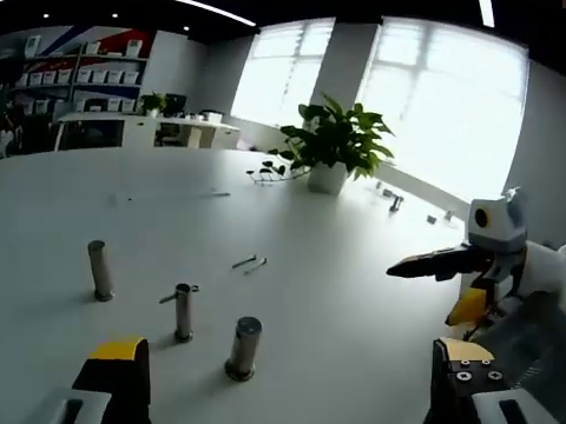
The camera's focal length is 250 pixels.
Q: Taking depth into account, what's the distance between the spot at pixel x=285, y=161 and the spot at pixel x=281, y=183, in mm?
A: Best guess: 505 millimetres.
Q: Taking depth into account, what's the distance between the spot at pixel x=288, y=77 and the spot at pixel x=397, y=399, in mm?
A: Best guess: 3831 millimetres.
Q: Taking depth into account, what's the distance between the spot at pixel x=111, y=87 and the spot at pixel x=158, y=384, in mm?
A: Best guess: 5509 millimetres.
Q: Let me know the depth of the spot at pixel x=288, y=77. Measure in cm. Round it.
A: 332 centimetres, roughly.
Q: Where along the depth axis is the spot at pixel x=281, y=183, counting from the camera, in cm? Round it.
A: It's roughly 87 centimetres from the lens.
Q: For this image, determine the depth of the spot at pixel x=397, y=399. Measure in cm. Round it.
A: Roughly 18 centimetres from the viewpoint.
